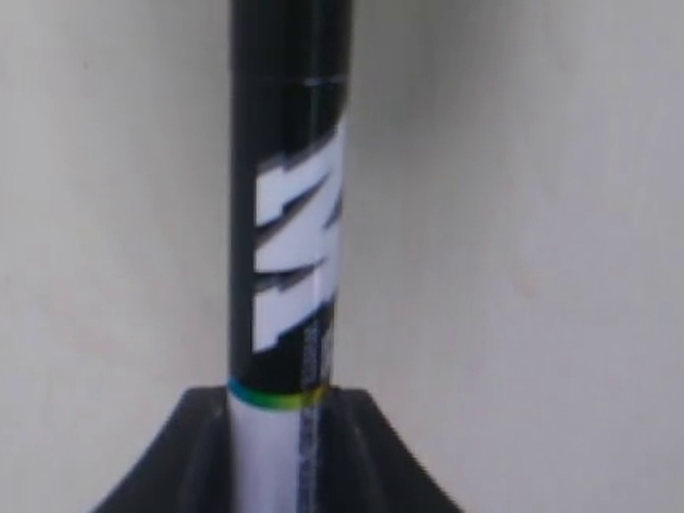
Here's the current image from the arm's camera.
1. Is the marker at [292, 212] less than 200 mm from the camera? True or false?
True.
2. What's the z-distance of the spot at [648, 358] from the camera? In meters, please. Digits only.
0.164
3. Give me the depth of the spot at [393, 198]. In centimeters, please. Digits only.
15.4
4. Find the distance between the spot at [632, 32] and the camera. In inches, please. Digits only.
5.6
